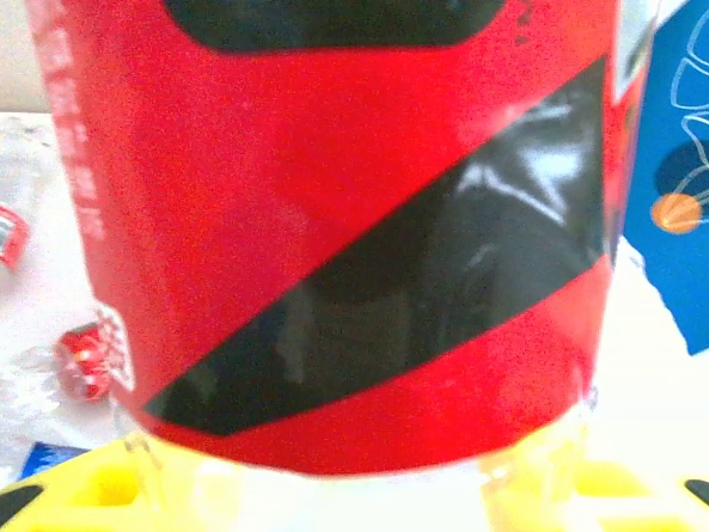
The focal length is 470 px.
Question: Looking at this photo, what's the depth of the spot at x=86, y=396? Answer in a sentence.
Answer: The camera sees the spot at x=86, y=396 at a depth of 35 centimeters.

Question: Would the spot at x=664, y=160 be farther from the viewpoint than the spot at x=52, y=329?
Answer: yes

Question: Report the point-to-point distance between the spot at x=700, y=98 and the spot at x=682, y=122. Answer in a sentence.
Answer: The vector from the spot at x=700, y=98 to the spot at x=682, y=122 has a length of 4 centimeters.

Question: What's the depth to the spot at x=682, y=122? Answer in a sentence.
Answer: The spot at x=682, y=122 lies at roughly 67 centimeters from the camera.

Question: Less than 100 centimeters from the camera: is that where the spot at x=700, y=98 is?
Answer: yes

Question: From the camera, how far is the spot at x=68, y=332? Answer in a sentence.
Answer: The distance between the lens and the spot at x=68, y=332 is 36 centimeters.

